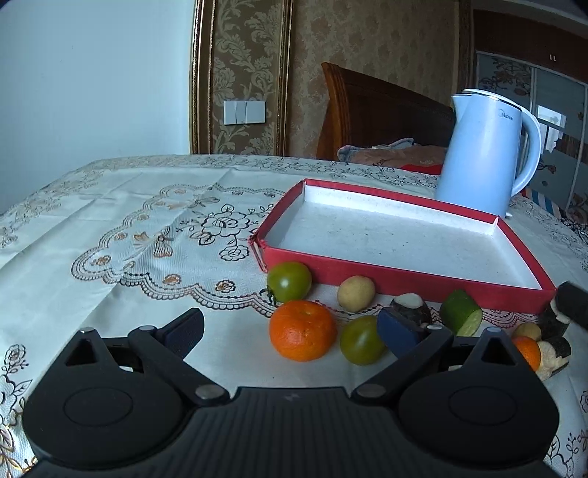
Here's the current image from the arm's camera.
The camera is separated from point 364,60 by 48.3 inches.
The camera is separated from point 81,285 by 8.1 inches.
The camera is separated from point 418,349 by 3.1 inches.
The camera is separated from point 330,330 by 6.5 inches.
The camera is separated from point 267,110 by 38.7 inches.
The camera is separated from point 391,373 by 2.6 inches.
